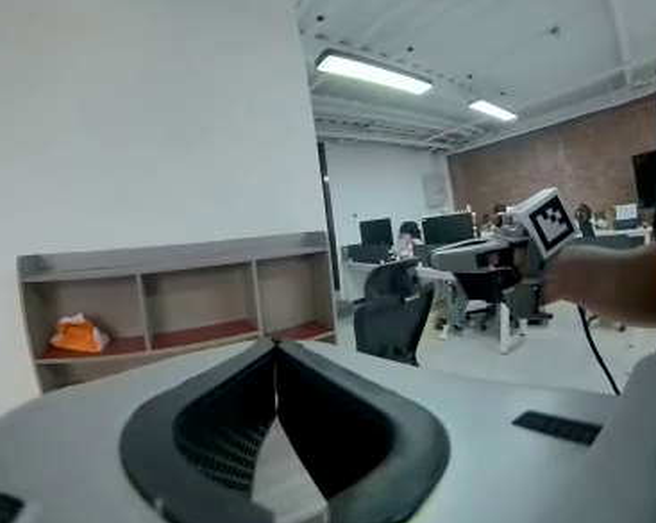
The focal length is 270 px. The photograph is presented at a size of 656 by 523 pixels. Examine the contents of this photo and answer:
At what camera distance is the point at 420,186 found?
4.811 m

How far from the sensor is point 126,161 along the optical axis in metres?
0.624

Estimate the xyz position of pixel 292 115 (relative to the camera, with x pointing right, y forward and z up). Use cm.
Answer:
(-12.2, 92.7, 55.9)

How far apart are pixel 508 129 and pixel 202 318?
5639mm

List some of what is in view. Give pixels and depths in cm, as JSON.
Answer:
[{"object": "pack", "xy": [77, 336], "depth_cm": 53.6}]

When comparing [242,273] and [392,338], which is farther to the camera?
[392,338]

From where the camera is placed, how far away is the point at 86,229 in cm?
58.2

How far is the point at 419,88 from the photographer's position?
2.192 meters

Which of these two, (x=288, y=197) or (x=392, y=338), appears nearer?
(x=288, y=197)

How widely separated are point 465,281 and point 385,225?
323.6 centimetres

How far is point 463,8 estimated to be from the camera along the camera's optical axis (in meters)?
1.579

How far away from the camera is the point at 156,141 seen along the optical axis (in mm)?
668

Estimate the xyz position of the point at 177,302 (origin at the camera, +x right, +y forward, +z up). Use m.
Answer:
(-0.451, 0.754, -0.142)

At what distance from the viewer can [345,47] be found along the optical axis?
2010mm

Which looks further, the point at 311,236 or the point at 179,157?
the point at 311,236

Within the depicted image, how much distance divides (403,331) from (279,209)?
3.017 feet

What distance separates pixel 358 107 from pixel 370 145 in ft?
3.960

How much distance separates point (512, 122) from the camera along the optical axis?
164.75 inches
